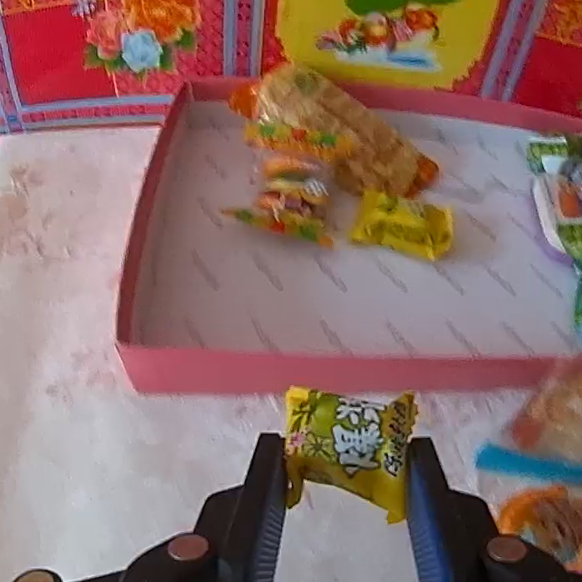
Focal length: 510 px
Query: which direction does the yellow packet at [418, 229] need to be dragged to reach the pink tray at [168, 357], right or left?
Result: Left
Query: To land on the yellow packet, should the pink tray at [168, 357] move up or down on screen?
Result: Up
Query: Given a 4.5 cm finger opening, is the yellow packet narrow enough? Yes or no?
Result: Yes
